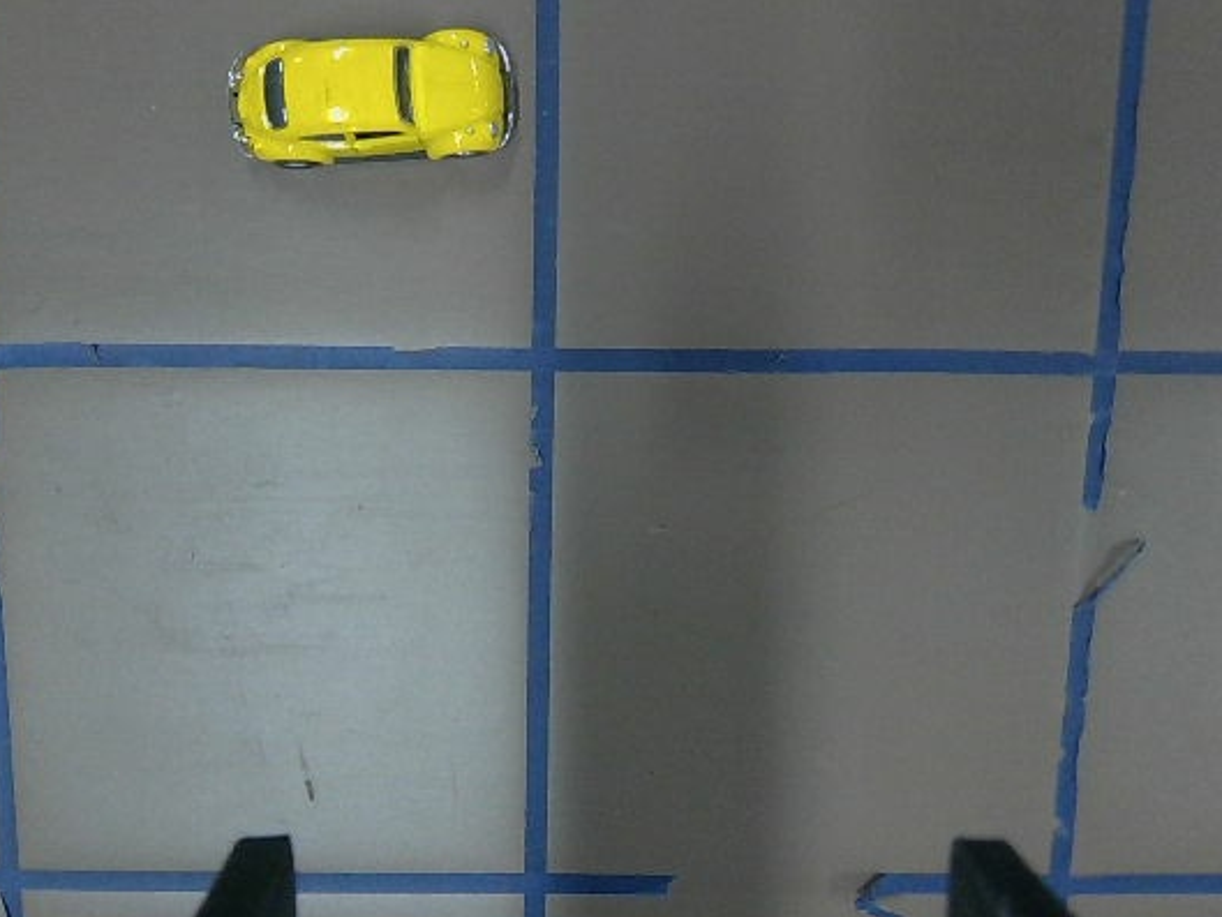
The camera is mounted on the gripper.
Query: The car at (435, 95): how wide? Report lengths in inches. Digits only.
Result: 1.7
